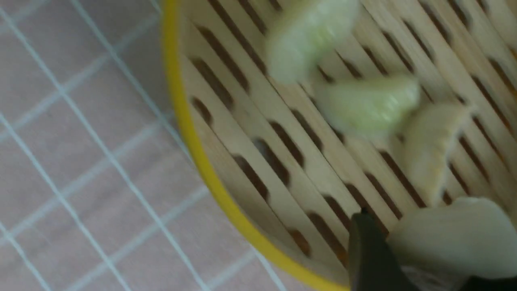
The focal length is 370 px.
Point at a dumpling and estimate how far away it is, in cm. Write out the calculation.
Pixel: (433, 129)
Edges: (414, 186), (446, 103)
Span in pixels = √((446 − 414)² + (186 − 103)²) = 89 px
True span ≈ 5.2 cm
Distance = focal length × true span ÷ span in pixels = 370 × 5.2 ÷ 89 = 21.6 cm
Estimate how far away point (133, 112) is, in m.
0.231
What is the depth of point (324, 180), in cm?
21.1
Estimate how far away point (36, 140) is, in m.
0.230
